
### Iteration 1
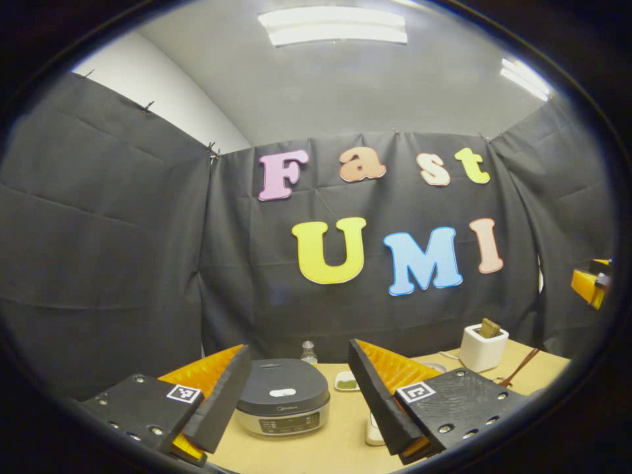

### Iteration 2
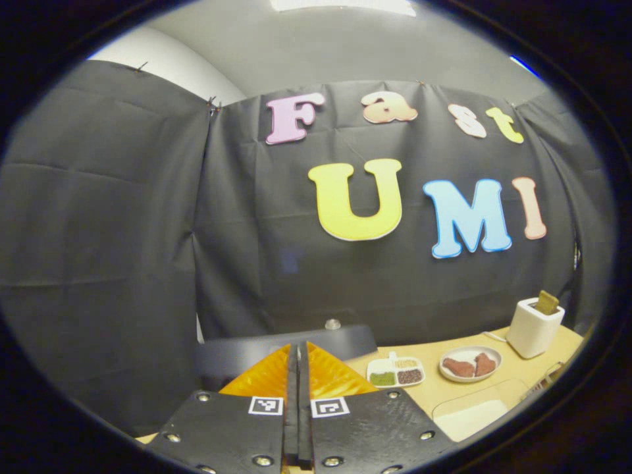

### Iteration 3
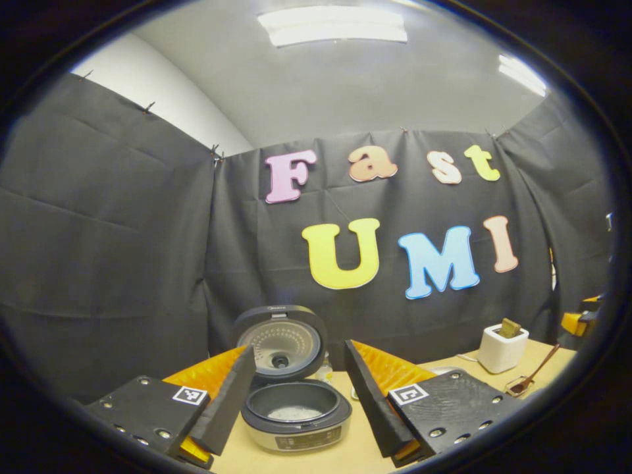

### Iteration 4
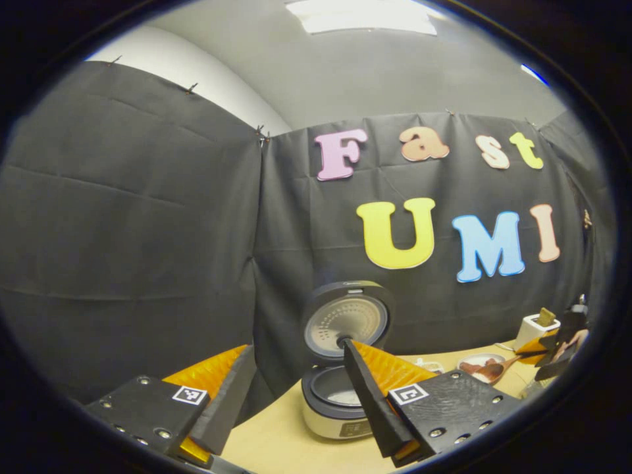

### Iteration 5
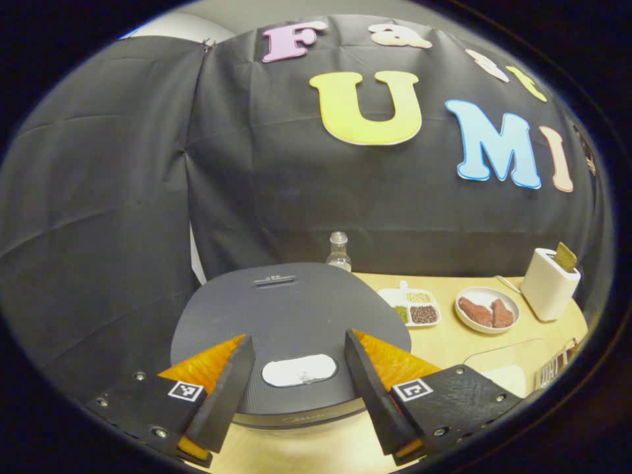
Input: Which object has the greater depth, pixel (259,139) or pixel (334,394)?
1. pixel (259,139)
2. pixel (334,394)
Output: 1
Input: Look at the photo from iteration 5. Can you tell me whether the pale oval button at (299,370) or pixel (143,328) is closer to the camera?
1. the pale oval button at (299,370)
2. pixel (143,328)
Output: 1
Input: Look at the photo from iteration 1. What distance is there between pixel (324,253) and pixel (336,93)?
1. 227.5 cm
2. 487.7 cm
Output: 1
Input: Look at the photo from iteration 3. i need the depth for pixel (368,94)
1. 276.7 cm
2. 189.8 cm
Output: 2
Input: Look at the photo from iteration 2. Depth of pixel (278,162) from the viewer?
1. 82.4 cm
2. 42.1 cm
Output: 1
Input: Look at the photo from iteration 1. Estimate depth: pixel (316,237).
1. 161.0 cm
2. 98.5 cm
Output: 2
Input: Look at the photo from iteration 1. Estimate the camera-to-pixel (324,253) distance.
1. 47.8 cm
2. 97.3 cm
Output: 2
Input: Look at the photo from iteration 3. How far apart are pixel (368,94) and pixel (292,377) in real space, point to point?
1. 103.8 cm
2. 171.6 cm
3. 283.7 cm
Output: 3
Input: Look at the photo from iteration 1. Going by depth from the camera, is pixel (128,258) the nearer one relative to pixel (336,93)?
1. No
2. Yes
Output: 2
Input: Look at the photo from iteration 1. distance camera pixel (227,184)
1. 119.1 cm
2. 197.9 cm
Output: 1
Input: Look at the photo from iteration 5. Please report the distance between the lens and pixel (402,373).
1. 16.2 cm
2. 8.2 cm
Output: 2
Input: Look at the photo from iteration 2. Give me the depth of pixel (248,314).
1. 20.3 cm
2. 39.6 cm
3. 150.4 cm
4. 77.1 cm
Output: 4
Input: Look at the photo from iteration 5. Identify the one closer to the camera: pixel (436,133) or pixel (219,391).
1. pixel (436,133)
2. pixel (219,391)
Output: 2
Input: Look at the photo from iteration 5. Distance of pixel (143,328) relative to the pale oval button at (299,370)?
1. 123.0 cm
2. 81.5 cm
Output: 2
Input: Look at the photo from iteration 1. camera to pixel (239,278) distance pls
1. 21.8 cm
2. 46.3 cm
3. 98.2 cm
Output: 3
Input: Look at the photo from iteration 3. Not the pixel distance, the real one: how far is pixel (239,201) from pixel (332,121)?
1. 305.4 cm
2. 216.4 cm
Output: 2
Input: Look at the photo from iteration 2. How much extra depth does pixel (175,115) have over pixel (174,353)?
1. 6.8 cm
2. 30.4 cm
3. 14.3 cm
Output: 3
